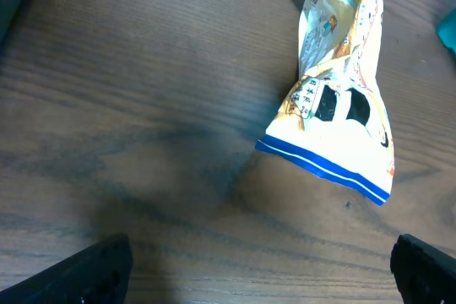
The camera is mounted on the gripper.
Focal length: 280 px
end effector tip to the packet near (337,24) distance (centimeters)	16.1
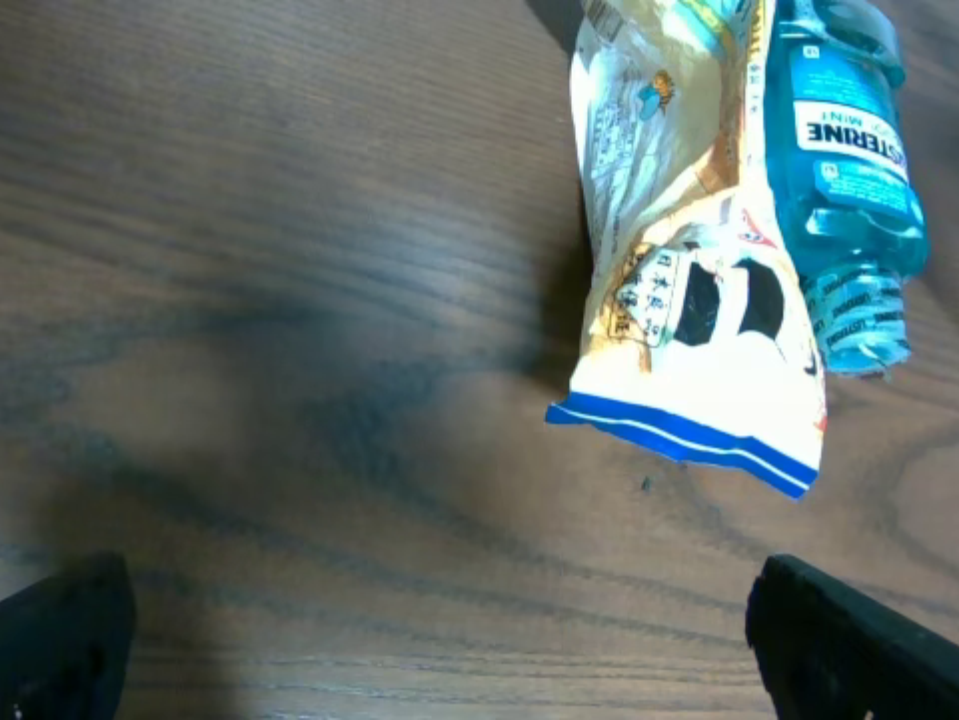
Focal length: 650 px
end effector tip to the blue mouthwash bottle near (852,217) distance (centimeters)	23.2
